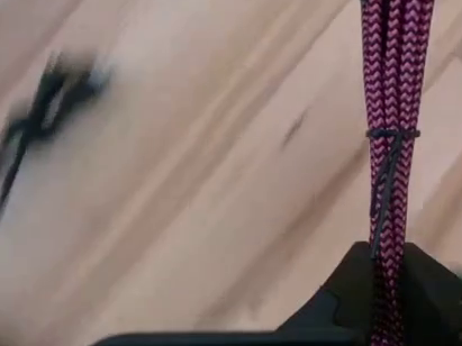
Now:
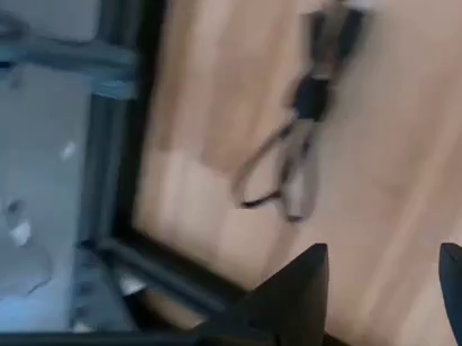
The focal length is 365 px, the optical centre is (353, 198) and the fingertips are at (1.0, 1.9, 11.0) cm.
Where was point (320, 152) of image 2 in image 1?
[28, 171]
